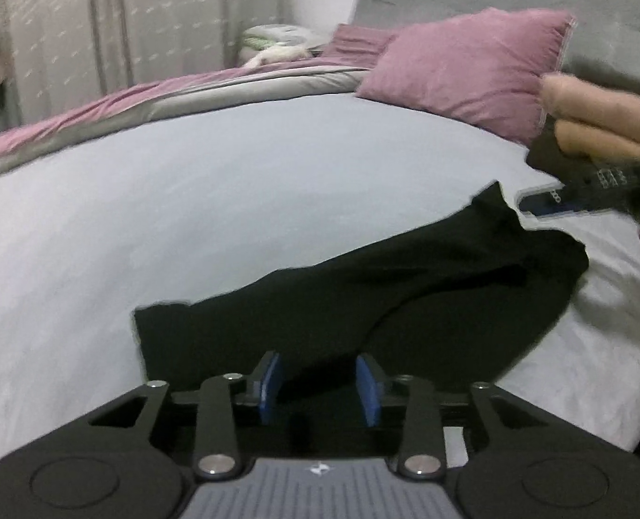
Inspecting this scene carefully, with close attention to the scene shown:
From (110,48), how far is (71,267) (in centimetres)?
228.6

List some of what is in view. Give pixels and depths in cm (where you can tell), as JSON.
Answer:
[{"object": "grey headboard", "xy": [551, 1]}, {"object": "black garment", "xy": [362, 301], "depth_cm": 22.8}, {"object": "grey bed", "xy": [174, 216], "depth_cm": 39.4}, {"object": "pink pillow", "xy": [471, 71], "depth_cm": 68.9}]

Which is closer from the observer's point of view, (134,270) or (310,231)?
(134,270)

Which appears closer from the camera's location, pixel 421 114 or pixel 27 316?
pixel 27 316

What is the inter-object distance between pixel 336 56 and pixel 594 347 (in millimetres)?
1612

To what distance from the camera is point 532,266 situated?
0.257 meters

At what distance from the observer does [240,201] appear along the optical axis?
419 millimetres

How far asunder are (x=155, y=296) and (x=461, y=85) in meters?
0.800

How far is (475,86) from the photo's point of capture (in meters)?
0.688

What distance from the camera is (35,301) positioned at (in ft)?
0.874

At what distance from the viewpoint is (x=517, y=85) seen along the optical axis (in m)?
0.608

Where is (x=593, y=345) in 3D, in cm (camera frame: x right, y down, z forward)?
(21.7, 6.5, 20.7)

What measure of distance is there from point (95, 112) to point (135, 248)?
2.772 ft

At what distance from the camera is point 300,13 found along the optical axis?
2175 millimetres

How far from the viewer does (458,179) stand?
1.548 feet

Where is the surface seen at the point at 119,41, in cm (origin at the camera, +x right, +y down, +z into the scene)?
(-133.1, -147.8, 170.8)

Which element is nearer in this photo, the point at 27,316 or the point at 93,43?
the point at 27,316

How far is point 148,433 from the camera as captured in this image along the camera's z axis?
0.064 metres
